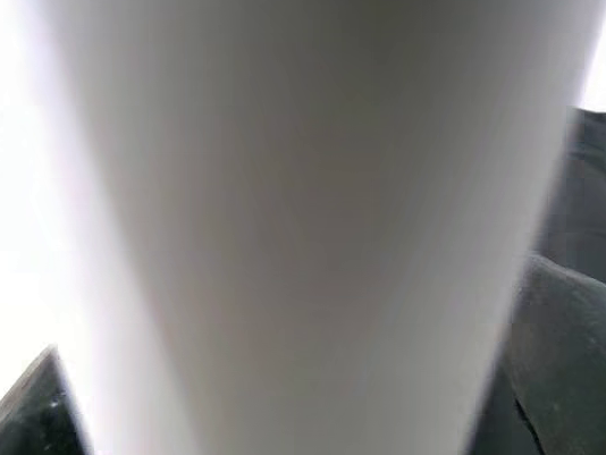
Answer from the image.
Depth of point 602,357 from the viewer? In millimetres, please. 58 millimetres
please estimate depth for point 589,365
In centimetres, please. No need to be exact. 6 centimetres
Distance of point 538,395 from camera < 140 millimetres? yes
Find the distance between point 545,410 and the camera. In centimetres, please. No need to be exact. 7 centimetres
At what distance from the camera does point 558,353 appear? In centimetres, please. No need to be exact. 6 centimetres
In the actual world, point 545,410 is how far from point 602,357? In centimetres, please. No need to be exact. 2 centimetres
